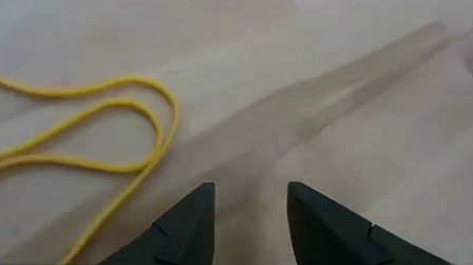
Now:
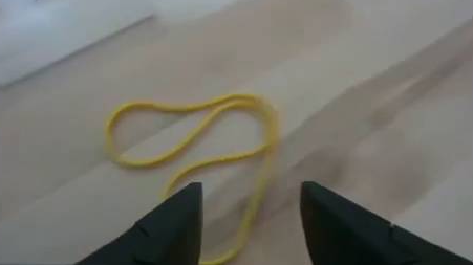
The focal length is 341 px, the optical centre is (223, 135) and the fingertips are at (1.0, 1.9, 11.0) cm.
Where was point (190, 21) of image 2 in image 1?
out of view
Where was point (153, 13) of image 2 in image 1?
out of view
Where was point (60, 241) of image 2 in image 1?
out of view
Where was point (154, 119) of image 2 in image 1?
[3, 102]
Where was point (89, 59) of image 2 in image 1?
out of view
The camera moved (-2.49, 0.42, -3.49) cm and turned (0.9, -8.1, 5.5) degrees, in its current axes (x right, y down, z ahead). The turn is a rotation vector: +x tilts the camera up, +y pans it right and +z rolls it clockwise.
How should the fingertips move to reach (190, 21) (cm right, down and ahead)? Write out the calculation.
Same point in image 1: out of view, so can't triangulate
Depth ≈ 17.6 cm
Right of the camera = (x − centre x) × depth / focal length = (190 − 223) × 17.6 / 341 = -1.7 cm
Down from the camera = (y − centre y) × depth / focal length = (21 − 135) × 17.6 / 341 = -5.9 cm
From the fingertips = (right, down, depth) − fingertips = (-1.7, -5.9, 17.6) − (1.0, 1.9, 11.0) = (-2.7, -7.8, 6.6) cm
Between the fingers? no
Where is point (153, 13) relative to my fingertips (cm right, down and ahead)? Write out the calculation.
Same point in image 1: out of view, so can't triangulate
Depth ≈ 17.5 cm
Right of the camera = (x − centre x) × depth / focal length = (153 − 223) × 17.5 / 341 = -3.6 cm
Down from the camera = (y − centre y) × depth / focal length = (13 − 135) × 17.5 / 341 = -6.3 cm
From the fingertips = (right, down, depth) − fingertips = (-3.6, -6.3, 17.5) − (1.0, 1.9, 11.0) = (-4.6, -8.2, 6.5) cm
Between the fingers? no
